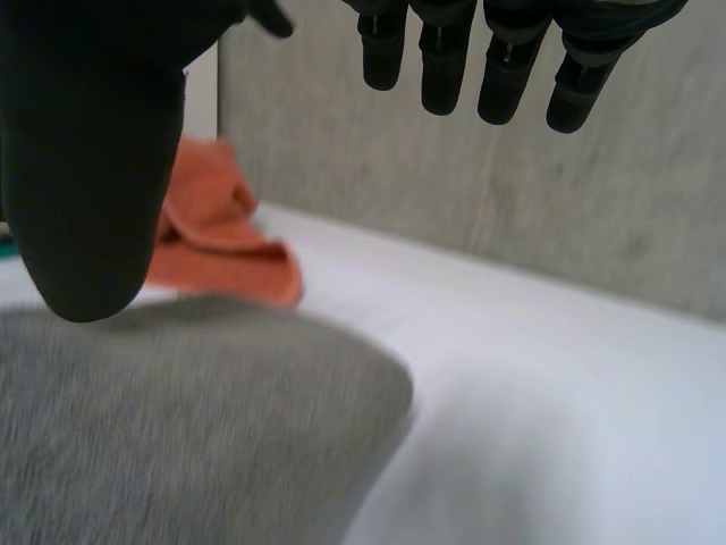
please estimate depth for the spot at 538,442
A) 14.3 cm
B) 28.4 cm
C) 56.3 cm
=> B
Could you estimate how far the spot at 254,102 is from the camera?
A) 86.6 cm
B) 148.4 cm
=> A
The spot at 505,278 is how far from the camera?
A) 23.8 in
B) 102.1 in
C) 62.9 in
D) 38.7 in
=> A
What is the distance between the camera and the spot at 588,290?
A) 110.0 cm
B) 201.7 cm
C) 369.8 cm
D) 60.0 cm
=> D
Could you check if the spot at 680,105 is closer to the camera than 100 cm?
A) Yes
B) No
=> A
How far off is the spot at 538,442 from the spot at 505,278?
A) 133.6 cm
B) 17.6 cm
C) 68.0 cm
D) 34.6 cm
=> D
